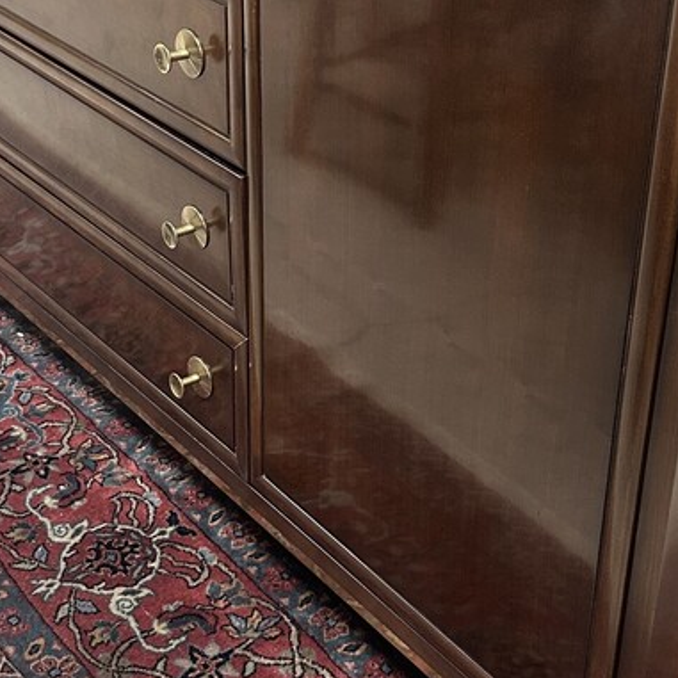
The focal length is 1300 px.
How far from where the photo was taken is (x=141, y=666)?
136cm

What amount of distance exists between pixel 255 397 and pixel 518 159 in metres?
0.53

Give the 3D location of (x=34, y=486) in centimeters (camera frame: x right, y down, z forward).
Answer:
(-37, 18, 163)

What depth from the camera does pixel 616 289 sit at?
2.99ft

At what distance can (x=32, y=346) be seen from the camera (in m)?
1.92

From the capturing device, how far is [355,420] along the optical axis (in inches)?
49.0

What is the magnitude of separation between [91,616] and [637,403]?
0.73 metres

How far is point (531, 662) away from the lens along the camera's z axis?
1126mm

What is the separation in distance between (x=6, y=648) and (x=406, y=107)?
0.72 meters

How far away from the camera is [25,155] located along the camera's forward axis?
1720 millimetres

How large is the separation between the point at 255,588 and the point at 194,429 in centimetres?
20

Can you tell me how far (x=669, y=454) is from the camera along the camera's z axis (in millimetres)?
923

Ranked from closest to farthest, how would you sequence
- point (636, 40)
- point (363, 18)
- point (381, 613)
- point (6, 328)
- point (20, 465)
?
1. point (636, 40)
2. point (363, 18)
3. point (381, 613)
4. point (20, 465)
5. point (6, 328)

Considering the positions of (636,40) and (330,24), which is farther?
(330,24)

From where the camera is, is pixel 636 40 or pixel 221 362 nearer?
pixel 636 40

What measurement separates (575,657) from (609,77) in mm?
487

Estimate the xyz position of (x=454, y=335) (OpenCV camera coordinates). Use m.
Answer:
(0.10, 0.00, 1.08)

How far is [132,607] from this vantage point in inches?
56.8

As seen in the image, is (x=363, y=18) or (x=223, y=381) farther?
(x=223, y=381)

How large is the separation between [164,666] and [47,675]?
12cm

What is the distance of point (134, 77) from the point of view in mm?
1417

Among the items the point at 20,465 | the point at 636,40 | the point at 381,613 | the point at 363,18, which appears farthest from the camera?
the point at 20,465

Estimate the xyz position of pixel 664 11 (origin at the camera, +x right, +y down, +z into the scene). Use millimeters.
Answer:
(206, -206, 798)
